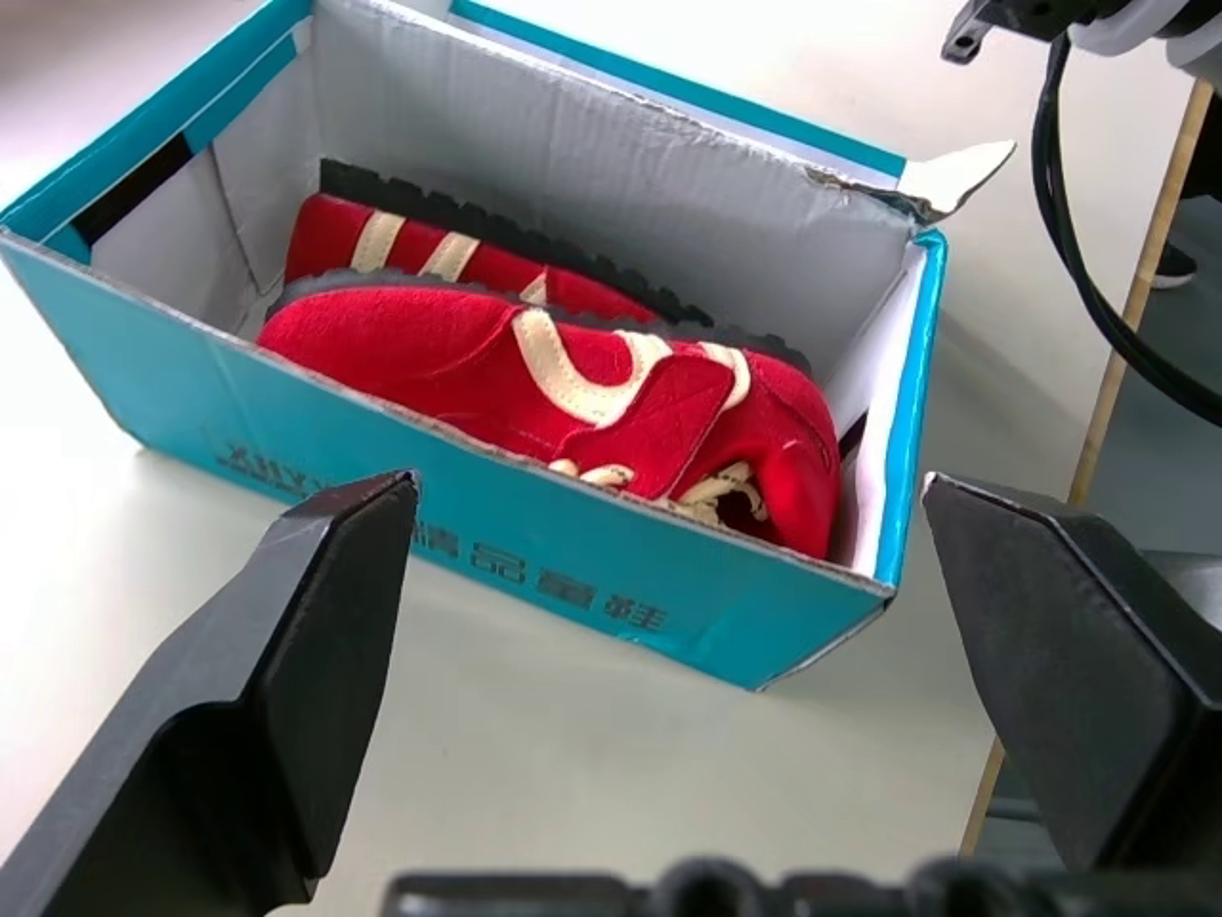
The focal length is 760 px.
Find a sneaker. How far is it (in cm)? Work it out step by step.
Location: (715, 430)
Edge pixels: (287, 298), (839, 472)
Apparent size = sqrt((839 - 287)**2 + (472 - 298)**2) = 579 px
Actual size ~ 13.9 cm
Depth = focal length * actual size / apparent size = 760 * 13.9 / 579 = 18.2 cm
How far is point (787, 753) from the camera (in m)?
0.203
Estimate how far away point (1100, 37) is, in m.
0.222
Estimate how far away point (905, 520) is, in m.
0.156
